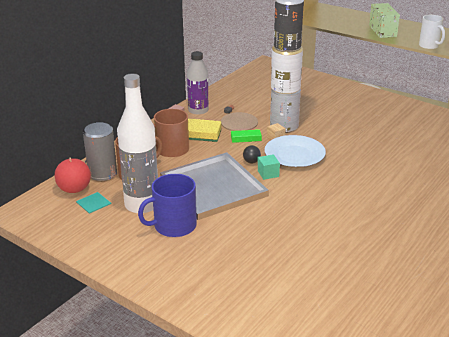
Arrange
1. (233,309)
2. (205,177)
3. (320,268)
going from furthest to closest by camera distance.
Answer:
(205,177), (320,268), (233,309)

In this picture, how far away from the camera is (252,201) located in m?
1.559

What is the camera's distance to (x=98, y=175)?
5.301 ft

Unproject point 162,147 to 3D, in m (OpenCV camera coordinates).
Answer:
(-0.148, -0.051, 1.708)

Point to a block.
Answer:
(245, 135)

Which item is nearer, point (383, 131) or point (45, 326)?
point (383, 131)

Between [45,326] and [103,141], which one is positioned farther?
[45,326]

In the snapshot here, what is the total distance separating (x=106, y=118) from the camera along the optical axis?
223.1 centimetres

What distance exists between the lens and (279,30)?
65.78 inches

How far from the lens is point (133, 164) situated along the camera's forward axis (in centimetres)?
146.1

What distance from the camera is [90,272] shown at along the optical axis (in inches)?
53.85

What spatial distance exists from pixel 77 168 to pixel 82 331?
0.874m

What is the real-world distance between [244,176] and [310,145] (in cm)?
20.6

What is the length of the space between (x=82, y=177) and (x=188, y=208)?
274 millimetres

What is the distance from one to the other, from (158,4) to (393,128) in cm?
87.6

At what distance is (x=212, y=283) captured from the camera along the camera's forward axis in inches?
52.66

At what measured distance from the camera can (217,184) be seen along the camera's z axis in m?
1.611

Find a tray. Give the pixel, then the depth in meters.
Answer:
[220,184], 1.613 meters

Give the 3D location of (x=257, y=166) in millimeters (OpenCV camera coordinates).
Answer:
(77, -4, 1656)
